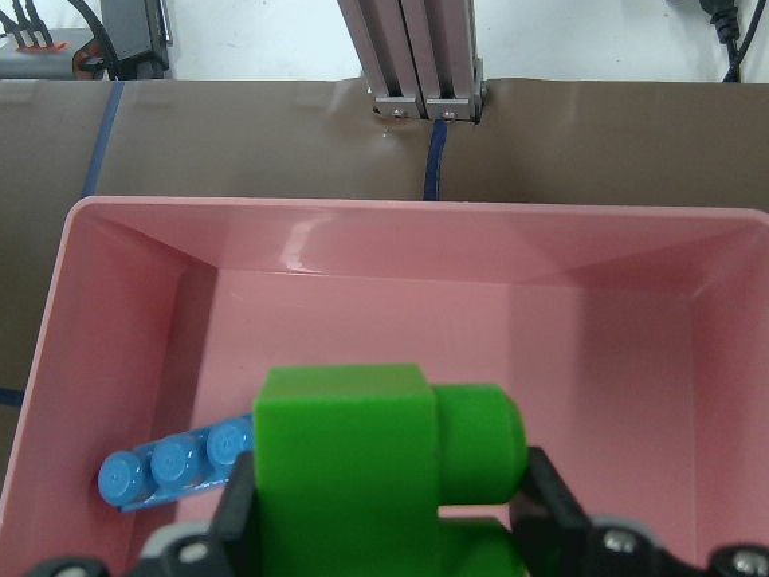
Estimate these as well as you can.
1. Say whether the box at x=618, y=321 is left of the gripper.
No
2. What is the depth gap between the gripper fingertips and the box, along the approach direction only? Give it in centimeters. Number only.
17.6
